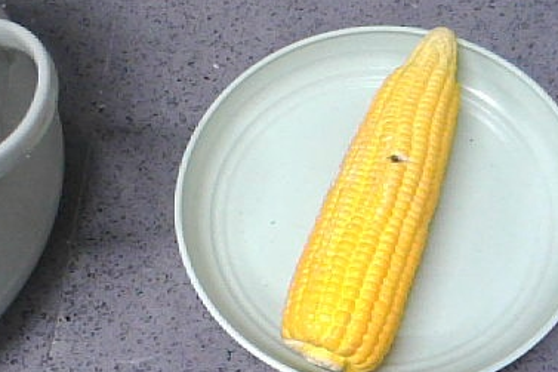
Input: Let me check the distance from the plate at (503, 267) to the corn at (358, 261). Measure in m. Format: JSON
Output: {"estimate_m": 0.081}
Input: What gripper opening do I need for the corn at (358, 261) (m)? Format: JSON
Output: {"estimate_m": 0.045}
Input: Find the distance between the plate and the camera. Measure in m. Format: JSON
Output: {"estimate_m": 0.350}
